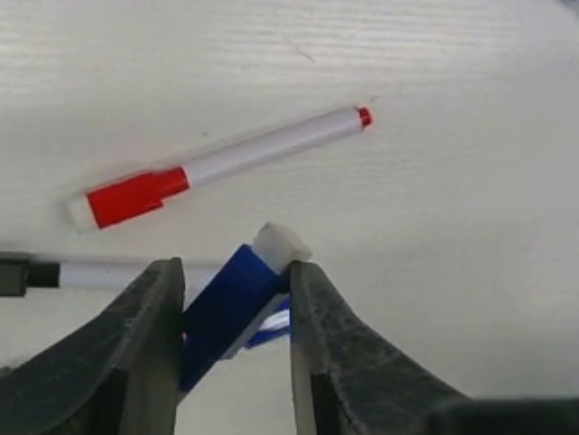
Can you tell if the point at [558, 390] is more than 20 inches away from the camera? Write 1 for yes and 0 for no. 0
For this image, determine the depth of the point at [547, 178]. 11.4 inches
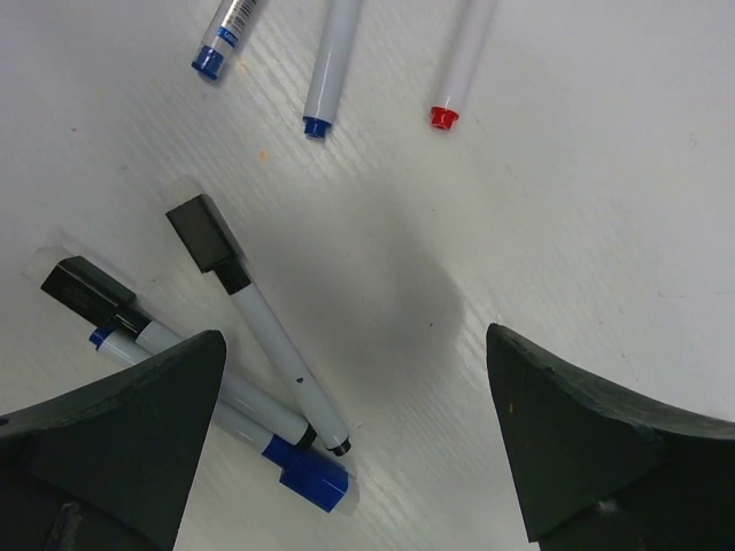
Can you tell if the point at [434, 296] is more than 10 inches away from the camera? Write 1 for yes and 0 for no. 0
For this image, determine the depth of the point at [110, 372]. 6.3 inches
